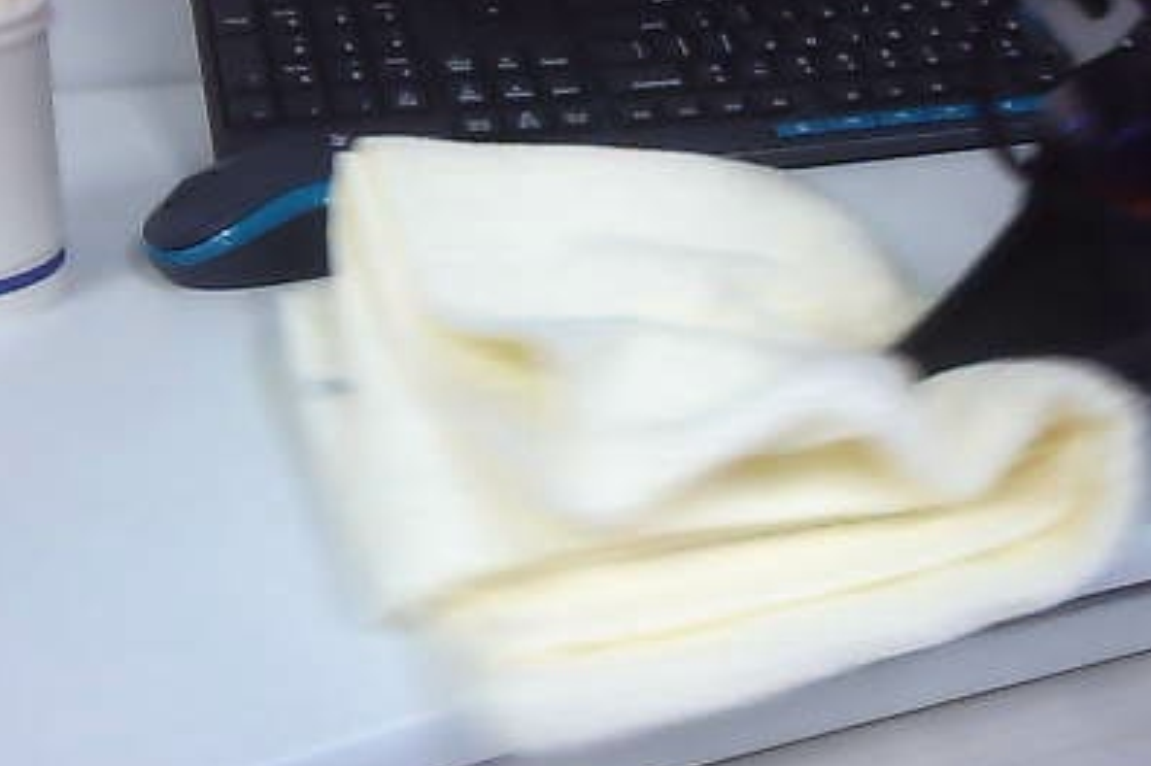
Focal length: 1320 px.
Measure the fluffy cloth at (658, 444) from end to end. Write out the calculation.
Actual size ≈ 21.3 cm
Opposite edges: (307, 444), (1143, 444)
Apparent size = 1143 − 307 = 836 px
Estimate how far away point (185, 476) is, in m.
0.343
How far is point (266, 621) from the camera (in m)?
0.297
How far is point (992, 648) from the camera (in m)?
0.337
